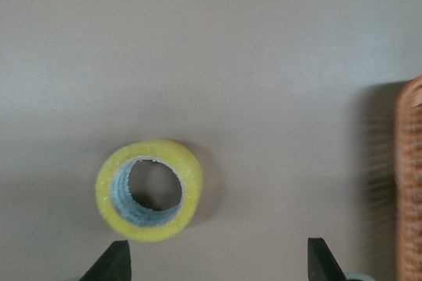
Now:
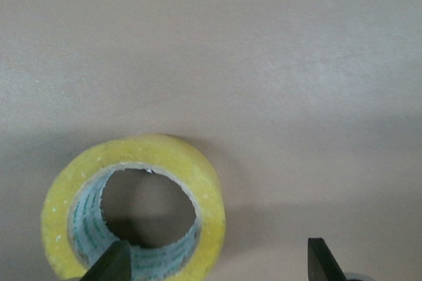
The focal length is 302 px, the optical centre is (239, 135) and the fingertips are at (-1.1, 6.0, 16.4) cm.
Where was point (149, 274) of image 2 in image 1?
[156, 221]
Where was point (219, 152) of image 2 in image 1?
[200, 150]
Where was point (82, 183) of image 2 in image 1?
[117, 168]
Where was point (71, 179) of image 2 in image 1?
[111, 165]
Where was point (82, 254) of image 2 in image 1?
[117, 209]
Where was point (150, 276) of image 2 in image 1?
[156, 222]
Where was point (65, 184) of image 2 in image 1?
[107, 168]
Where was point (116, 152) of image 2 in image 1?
[135, 150]
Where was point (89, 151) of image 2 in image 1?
[120, 150]
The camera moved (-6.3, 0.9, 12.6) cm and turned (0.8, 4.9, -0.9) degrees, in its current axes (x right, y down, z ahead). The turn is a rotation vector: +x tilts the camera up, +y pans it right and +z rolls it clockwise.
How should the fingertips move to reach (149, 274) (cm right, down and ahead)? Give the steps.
In image 1: (156, 221)
Lens distortion: small
Corrected for the turn = (156, 221) rotated by (-0.8, -4.9, 0.9) degrees = (126, 227)
Parallax in y = 227 - 274 = -47 px
Pixels from centre = 227 - 135 = 92 px
Depth = (focal length * move down - pixels from centre * move ahead) / parallax = (302 * 0.9 - 92 * 12.6) / (-47) = (271.8 - 1159.2) / (-47) = -887.4 / (-47) = 18.9 cm
Right of the camera = (x - centre x) * depth / focal length = (149 - 239) * 18.9 / 302 = -5.6 cm
Down from the camera = (y - centre y) * depth / focal length = (274 - 135) * 18.9 / 302 = 8.7 cm
From the fingertips = (right, down, depth) - fingertips = (-5.6, 8.7, 18.9) - (-1.1, 6.0, 16.4) = (-4.5, 2.7, 2.5) cm
Between the fingers? no
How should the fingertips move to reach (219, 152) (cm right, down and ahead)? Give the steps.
In image 1: (200, 150)
Lens distortion: small
Corrected for the turn = (200, 150) rotated by (-0.8, -4.9, 0.9) degrees = (173, 154)
Parallax in x = 173 - 219 = -46 px
Pixels from centre = 173 - 239 = -66 px
Depth = (focal length * move right - pixels from centre * move ahead) / parallax = (302 * (-6.3) - (-66) * 12.6) / (-46) = (-1902.6 - (-831.6)) / (-46) = -1071 / (-46) = 23.3 cm
Right of the camera = (x - centre x) * depth / focal length = (219 - 239) * 23.3 / 302 = -1.5 cm
Down from the camera = (y - centre y) * depth / focal length = (152 - 135) * 23.3 / 302 = 1.3 cm
From the fingertips = (right, down, depth) - fingertips = (-1.5, 1.3, 23.3) - (-1.1, 6.0, 16.4) = (-0.4, -4.7, 6.9) cm
Between the fingers? no
